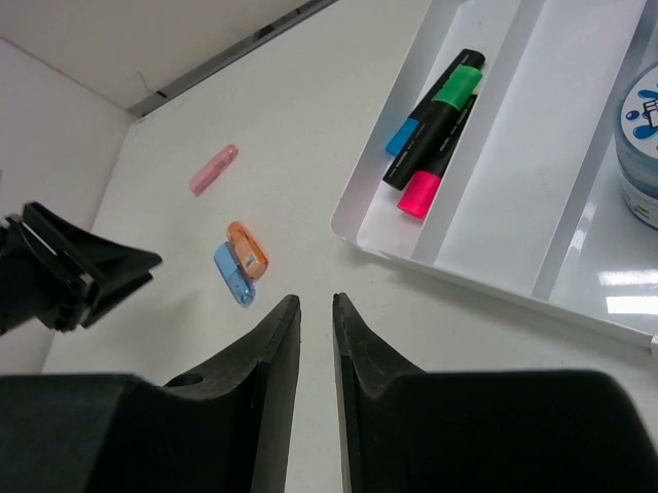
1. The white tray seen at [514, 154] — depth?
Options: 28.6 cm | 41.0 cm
28.6 cm
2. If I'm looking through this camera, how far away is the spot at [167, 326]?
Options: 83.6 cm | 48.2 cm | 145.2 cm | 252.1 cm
48.2 cm
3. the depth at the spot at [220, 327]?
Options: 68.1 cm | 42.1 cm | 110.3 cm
42.1 cm
